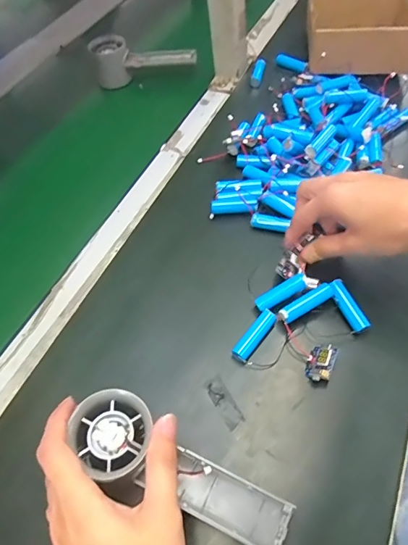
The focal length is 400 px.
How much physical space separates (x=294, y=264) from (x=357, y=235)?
0.07 m

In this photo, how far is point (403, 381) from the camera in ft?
1.10

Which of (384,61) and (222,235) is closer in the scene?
(222,235)

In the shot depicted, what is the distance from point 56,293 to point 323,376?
26.5 cm

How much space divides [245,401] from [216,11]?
1.549 feet

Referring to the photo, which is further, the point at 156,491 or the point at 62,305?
the point at 62,305

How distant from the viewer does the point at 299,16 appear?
66.7cm

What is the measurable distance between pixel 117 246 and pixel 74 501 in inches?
10.27

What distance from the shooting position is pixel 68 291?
40.6cm

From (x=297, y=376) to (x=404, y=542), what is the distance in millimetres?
202

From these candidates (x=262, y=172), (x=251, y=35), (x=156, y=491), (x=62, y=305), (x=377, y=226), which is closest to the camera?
(x=156, y=491)

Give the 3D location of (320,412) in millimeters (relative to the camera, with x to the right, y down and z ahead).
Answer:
(94, 113, 325)

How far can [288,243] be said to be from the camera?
15.18 inches

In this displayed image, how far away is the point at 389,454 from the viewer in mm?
306

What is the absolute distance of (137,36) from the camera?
1854 millimetres

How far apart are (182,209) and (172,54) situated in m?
0.31

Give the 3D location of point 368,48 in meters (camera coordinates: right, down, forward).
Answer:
(0.210, -0.285, 0.512)

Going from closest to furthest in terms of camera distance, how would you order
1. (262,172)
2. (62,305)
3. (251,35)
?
1. (62,305)
2. (262,172)
3. (251,35)

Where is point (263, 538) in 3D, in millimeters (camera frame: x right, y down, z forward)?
(39, 175, 265)

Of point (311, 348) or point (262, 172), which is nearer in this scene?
point (311, 348)

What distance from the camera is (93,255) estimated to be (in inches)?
16.94

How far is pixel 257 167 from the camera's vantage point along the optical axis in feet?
1.52

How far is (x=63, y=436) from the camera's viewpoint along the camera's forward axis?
0.842ft
